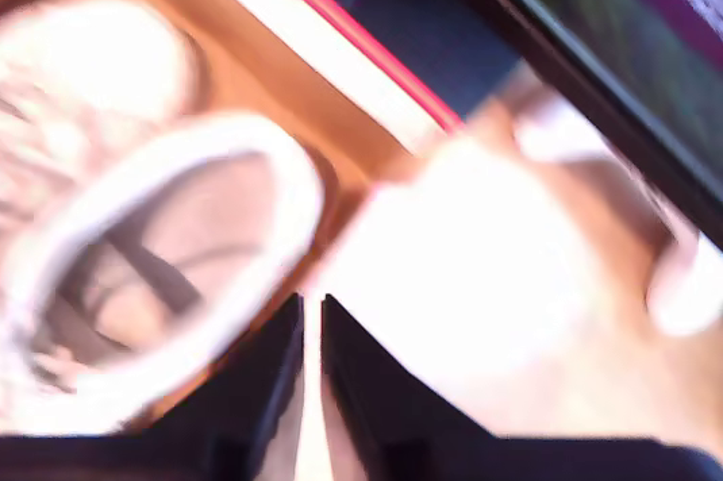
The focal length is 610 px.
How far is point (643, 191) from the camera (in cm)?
38.7
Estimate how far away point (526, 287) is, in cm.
35.6
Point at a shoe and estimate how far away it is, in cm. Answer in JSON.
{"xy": [138, 274], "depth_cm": 30.0}
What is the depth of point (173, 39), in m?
0.297
